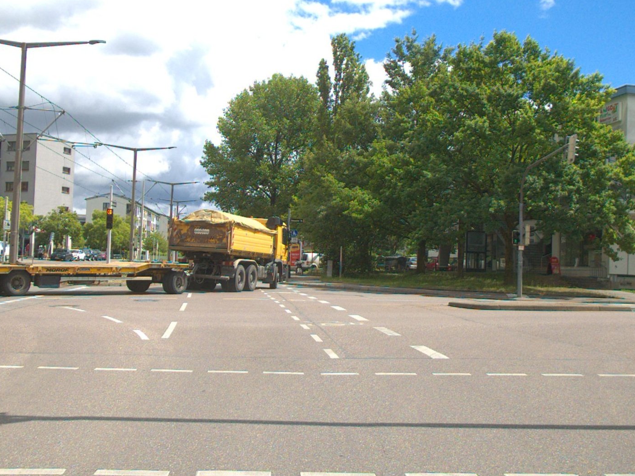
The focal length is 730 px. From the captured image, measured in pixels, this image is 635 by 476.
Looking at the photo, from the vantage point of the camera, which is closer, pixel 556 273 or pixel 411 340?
pixel 411 340

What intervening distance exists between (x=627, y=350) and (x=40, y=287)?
56.5 feet

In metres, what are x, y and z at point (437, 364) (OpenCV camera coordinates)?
(1.61, 1.61, 9.88)

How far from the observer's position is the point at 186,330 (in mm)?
13519

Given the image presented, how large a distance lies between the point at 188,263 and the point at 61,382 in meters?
18.0

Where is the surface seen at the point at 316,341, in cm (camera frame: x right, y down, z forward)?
(-2, 166, 1236)

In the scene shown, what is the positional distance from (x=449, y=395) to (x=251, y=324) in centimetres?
764

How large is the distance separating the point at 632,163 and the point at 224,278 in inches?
807

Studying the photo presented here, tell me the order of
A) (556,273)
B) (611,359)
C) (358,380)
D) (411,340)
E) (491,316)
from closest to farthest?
(358,380)
(611,359)
(411,340)
(491,316)
(556,273)

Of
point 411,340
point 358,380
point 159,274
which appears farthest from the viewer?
point 159,274

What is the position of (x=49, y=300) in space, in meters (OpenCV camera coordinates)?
(-7.83, 1.73, 21.01)

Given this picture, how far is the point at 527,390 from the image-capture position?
8.14 meters

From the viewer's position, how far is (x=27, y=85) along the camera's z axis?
99.5ft

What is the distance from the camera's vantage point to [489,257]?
6542cm

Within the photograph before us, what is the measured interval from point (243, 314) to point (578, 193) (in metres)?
22.1

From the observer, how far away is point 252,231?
98.6 feet

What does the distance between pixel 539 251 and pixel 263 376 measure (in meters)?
46.4

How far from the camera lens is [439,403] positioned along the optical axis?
735cm

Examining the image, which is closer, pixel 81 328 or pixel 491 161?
pixel 81 328

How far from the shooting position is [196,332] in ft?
43.0

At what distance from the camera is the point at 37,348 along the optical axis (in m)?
10.5

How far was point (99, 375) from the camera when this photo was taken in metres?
8.39
